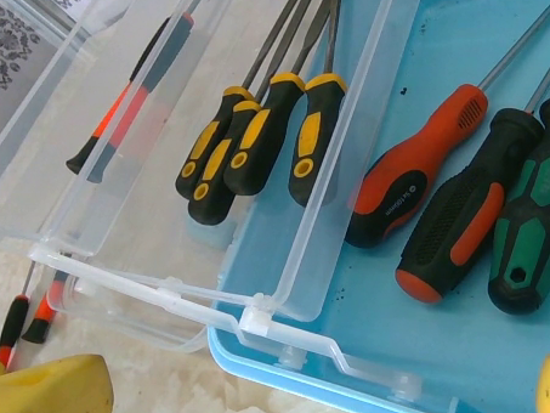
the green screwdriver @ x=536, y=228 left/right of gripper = right
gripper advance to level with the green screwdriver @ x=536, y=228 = 89 millimetres
